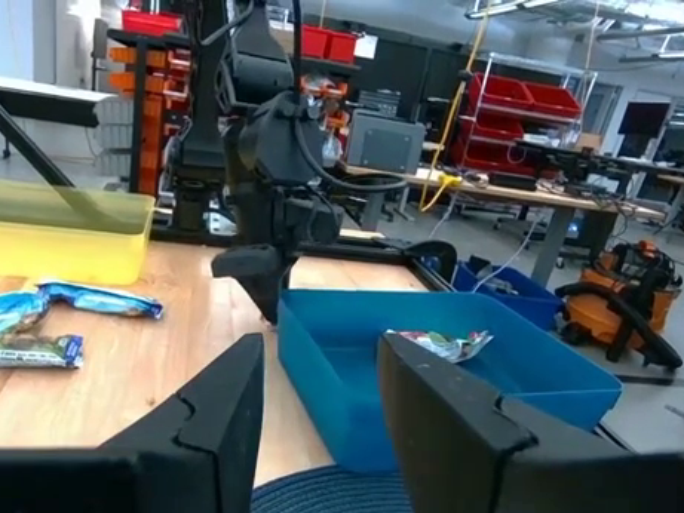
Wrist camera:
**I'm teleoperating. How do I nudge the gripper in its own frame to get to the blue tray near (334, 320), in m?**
right: 0.049, down: 0.175, forward: 0.361

